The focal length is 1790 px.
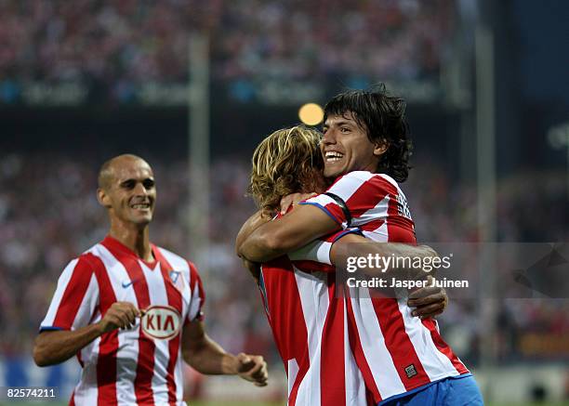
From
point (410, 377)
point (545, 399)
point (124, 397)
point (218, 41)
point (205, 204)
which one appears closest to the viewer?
point (410, 377)

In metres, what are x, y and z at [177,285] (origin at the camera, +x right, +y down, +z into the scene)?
(-0.63, 0.48, 10.47)

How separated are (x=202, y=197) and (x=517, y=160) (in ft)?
40.2

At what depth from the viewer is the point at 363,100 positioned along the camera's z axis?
7.57 metres

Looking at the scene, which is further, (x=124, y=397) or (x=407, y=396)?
(x=124, y=397)

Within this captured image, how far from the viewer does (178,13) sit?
4641 centimetres

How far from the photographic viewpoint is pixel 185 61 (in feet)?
149

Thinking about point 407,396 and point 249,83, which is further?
point 249,83

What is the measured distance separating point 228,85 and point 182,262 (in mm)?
35194

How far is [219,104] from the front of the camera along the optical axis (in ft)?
151

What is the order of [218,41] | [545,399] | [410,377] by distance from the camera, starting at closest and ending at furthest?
1. [410,377]
2. [545,399]
3. [218,41]

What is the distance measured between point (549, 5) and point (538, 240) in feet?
47.0

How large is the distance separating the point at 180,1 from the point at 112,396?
37.2 meters

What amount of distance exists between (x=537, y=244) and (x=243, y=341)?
86.3 feet

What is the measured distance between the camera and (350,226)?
7176 millimetres

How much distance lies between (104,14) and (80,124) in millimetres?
3077

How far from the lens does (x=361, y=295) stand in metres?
7.12

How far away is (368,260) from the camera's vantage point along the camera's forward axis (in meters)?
6.91

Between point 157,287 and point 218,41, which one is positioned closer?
point 157,287

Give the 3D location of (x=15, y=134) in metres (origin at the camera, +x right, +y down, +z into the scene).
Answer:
(-7.10, -1.81, 47.28)

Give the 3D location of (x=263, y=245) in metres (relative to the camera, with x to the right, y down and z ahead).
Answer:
(-0.08, 0.17, 7.21)

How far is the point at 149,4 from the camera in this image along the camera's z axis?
4681 cm

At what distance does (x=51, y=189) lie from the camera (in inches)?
1731
